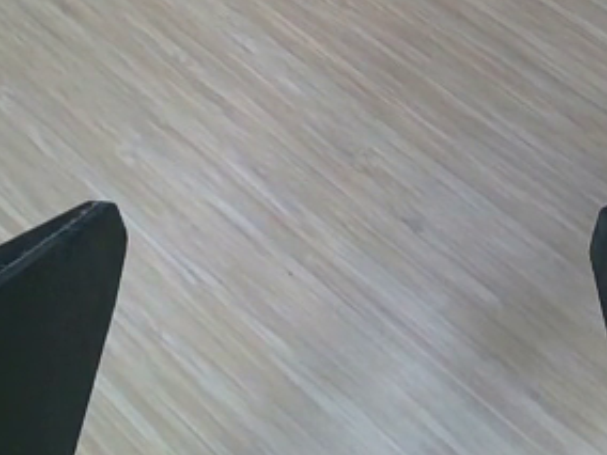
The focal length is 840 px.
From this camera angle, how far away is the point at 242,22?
373 millimetres

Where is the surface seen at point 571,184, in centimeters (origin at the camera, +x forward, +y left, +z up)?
(31.9, -10.4, 1.7)

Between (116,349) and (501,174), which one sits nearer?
(501,174)

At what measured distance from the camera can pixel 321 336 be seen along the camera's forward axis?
13.83 inches

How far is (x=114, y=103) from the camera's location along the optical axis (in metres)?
0.393

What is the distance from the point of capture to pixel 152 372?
0.377 meters

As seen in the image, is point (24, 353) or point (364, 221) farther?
point (364, 221)

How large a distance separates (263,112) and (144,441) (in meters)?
0.150

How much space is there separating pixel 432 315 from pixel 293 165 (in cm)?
8.6

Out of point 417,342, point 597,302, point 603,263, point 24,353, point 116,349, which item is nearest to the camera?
point 24,353

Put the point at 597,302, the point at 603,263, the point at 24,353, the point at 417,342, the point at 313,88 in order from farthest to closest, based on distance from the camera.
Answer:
the point at 313,88
the point at 417,342
the point at 597,302
the point at 603,263
the point at 24,353

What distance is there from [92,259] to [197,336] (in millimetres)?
232

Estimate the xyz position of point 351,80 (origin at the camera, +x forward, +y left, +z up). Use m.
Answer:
(0.353, -0.021, 0.063)

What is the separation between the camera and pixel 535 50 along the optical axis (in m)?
0.326

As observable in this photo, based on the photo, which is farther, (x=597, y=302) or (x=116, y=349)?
(x=116, y=349)

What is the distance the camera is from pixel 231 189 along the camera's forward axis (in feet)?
1.212

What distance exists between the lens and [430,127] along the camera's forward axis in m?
0.340

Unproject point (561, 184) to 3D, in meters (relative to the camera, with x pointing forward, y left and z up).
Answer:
(0.320, -0.101, 0.017)

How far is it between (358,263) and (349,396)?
5.3 cm

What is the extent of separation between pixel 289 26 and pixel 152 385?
0.167 metres

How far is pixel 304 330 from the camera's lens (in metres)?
0.354

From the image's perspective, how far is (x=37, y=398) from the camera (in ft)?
0.409

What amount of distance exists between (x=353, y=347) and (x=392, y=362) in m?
0.017
